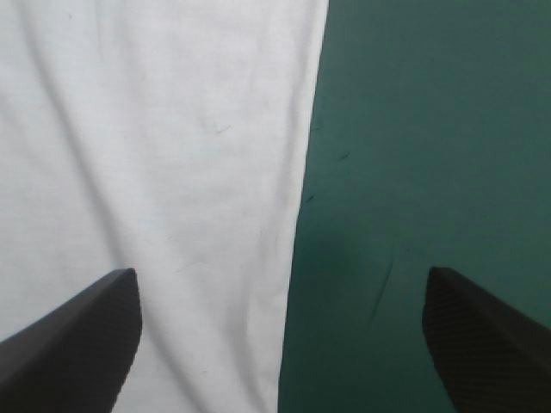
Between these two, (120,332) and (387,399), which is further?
(387,399)

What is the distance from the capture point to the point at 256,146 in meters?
0.249

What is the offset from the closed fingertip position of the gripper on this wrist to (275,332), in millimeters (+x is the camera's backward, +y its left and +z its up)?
(-123, 1, -52)

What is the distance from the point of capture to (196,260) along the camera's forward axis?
24.6 centimetres

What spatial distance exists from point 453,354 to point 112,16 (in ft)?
0.815

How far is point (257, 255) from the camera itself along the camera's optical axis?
246mm

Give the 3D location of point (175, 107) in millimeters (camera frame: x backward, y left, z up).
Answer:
(-250, 58, 47)

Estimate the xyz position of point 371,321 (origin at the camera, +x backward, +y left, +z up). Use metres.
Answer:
(-0.248, -0.056, -0.078)

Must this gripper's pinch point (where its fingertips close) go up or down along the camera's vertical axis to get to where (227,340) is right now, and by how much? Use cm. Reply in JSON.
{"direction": "down", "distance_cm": 5.6}

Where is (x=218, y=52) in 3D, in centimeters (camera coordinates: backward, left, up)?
(-25.2, 3.3, 7.9)

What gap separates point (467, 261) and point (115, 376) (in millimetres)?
210

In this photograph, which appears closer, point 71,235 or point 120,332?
point 120,332

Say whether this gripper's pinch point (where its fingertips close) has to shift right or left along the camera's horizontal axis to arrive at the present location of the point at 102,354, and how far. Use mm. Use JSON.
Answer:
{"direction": "left", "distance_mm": 41}

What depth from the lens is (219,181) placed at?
248 millimetres

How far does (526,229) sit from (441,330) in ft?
0.581

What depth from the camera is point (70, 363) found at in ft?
0.280

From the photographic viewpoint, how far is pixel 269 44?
254 millimetres

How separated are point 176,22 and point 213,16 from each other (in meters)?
0.022

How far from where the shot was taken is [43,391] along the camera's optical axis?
0.248 ft

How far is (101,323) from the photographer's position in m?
0.098

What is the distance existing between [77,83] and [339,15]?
0.160 meters

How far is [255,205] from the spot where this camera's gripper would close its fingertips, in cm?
12.7

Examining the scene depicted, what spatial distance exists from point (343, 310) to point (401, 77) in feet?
0.468

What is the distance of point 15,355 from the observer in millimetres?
76
